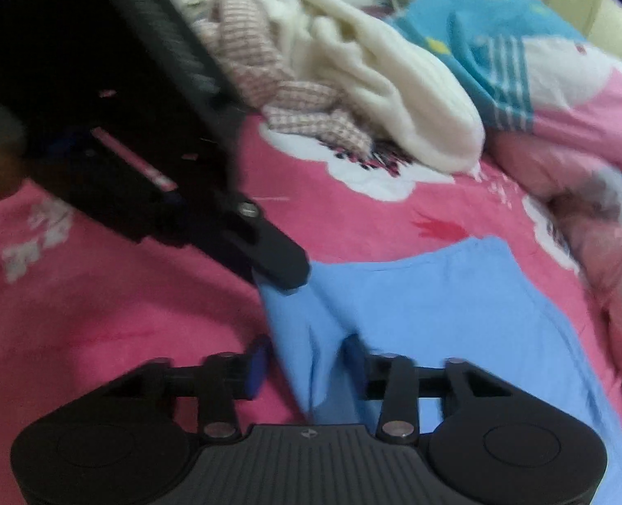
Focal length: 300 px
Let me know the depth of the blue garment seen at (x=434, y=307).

209 mm.

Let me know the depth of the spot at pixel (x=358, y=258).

228 mm.

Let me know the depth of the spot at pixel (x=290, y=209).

244 mm.

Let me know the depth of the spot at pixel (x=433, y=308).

208 mm.

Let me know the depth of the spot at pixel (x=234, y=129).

67 mm.

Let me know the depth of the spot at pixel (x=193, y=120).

58 mm.

